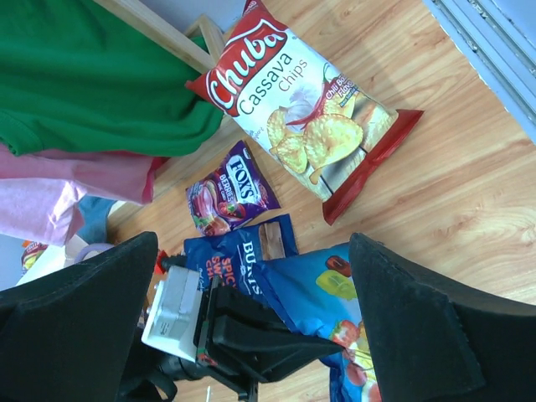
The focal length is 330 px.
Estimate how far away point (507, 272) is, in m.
0.338
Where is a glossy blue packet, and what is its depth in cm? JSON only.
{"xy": [310, 289], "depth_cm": 31.0}
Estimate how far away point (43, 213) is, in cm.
33.1
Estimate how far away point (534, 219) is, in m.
0.333
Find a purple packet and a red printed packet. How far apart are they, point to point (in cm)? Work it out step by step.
Purple packet: at (235, 193), depth ≈ 50.6 cm
Red printed packet: at (330, 134), depth ≈ 38.5 cm
Difference in the image plane ≈ 14.0 cm
Depth difference = 50.6 - 38.5 = 12.1 cm
Total distance = sqrt(difference in the image plane^2 + depth difference^2) = sqrt(14.0^2 + 12.1^2) = 18.5 cm
